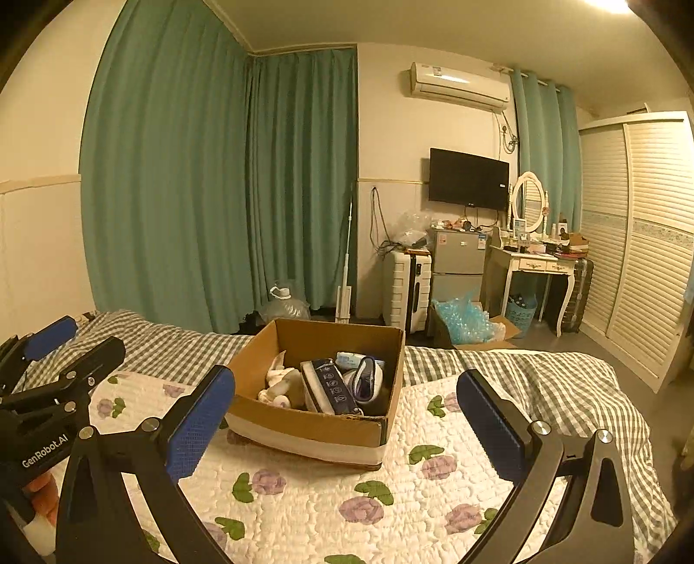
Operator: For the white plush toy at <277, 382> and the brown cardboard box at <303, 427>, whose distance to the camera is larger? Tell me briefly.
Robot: The more distant is the white plush toy.
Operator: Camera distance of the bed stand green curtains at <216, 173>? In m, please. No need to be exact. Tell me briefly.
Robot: It's about 1.4 m away.
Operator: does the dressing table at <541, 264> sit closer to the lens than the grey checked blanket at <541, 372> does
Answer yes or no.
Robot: No.
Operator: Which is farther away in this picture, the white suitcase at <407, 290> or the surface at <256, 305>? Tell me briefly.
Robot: The more distant is the surface at <256, 305>.
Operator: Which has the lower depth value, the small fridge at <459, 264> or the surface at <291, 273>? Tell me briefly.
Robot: Should be the small fridge at <459, 264>.
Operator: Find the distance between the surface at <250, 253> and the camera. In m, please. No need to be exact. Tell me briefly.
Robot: The depth is 2.0 m.
